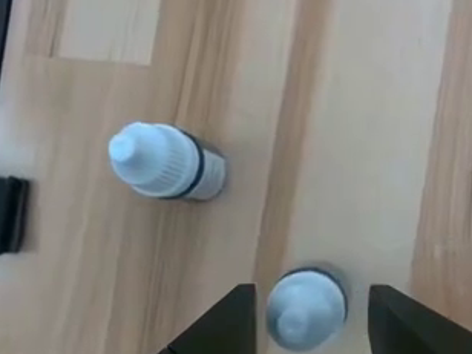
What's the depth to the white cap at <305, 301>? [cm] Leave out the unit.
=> 10.7
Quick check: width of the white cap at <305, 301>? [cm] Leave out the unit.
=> 1.8
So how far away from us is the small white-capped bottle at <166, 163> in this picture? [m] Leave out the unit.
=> 0.115
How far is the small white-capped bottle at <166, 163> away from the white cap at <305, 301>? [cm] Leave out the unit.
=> 4.5
